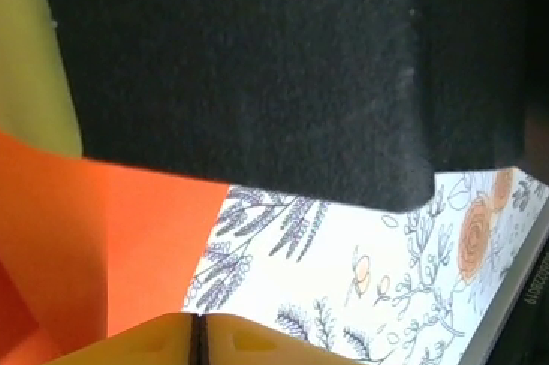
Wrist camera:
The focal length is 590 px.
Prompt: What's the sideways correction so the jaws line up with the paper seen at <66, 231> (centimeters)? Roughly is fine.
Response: left 2

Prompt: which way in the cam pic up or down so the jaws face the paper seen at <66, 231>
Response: up

